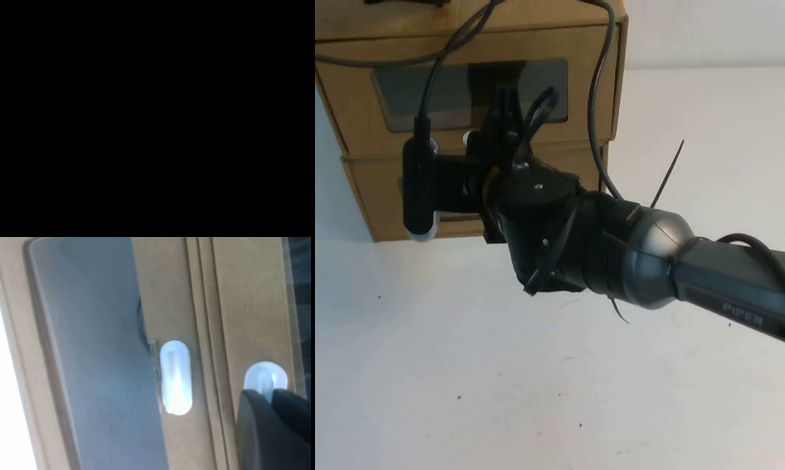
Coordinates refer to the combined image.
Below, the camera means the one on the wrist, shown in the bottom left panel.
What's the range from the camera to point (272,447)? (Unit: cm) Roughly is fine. 7 cm.
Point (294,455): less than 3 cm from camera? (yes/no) No.
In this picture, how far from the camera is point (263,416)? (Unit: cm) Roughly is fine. 9 cm.
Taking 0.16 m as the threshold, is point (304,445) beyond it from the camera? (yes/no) No.
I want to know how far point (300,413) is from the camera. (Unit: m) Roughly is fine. 0.09 m.
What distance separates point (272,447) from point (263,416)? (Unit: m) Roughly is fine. 0.02 m.
